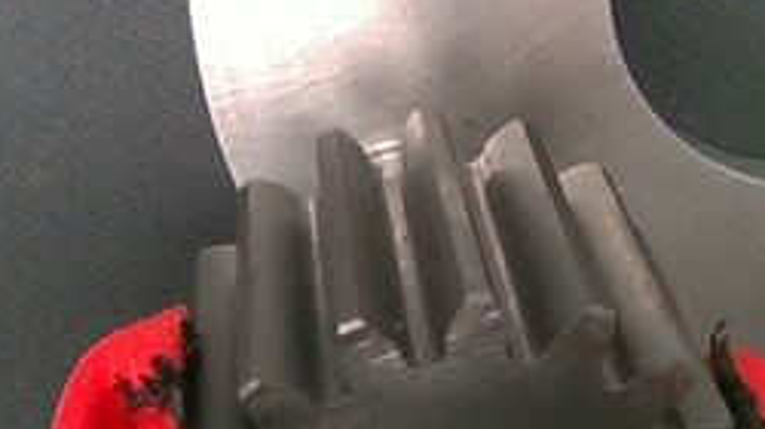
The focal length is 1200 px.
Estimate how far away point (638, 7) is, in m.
0.133
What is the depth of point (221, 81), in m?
0.129
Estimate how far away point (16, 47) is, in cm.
13.3
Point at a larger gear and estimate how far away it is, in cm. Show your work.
Position in the image: (454, 415)
Endpoints: (200, 396), (714, 396)
Span in the image = 714 - 200 = 514 px
Physical span ≈ 3.7 cm
Depth = focal length * physical span / span in the image = 1200 * 3.7 / 514 = 8.6 cm
